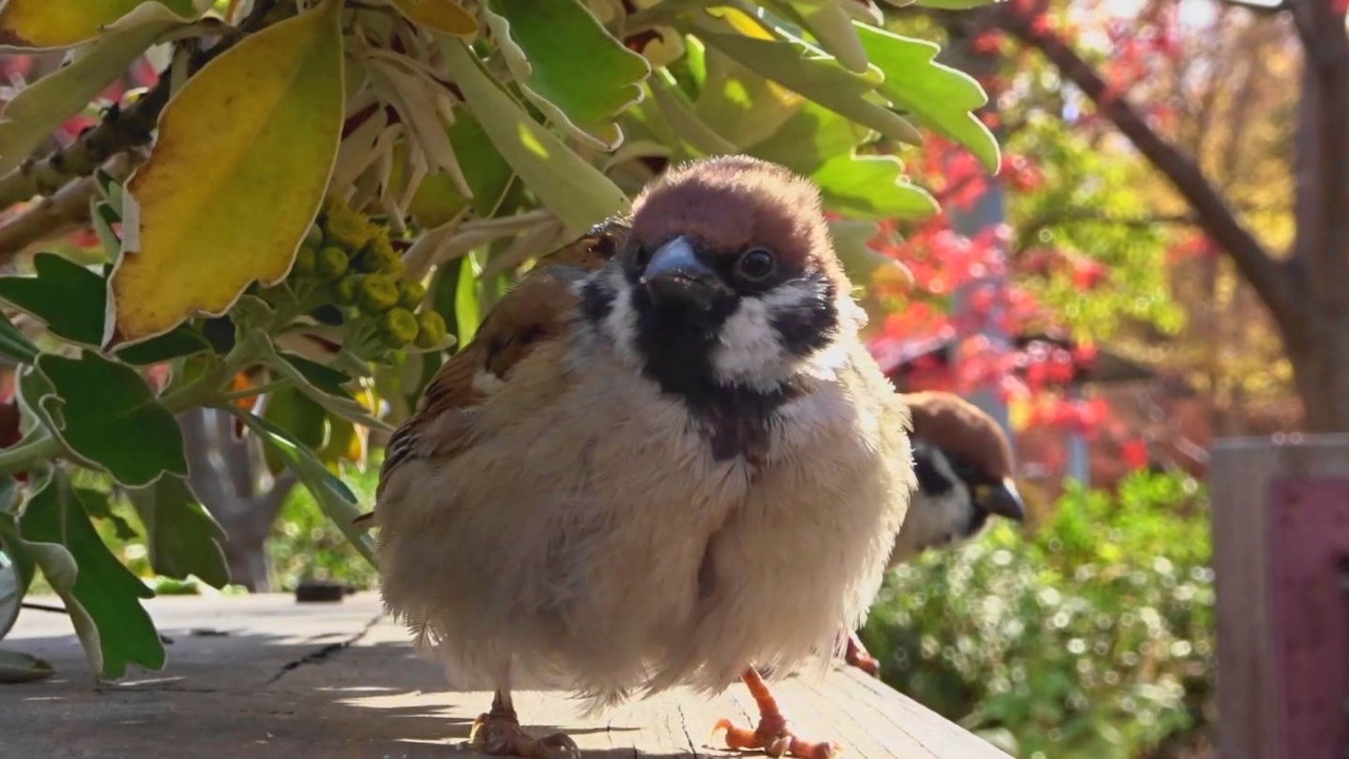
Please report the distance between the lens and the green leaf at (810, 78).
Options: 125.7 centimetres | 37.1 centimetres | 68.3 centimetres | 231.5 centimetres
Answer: 37.1 centimetres
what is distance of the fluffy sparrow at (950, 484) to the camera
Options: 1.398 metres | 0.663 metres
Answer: 0.663 metres
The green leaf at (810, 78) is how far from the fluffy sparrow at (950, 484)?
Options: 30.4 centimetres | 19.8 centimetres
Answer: 30.4 centimetres
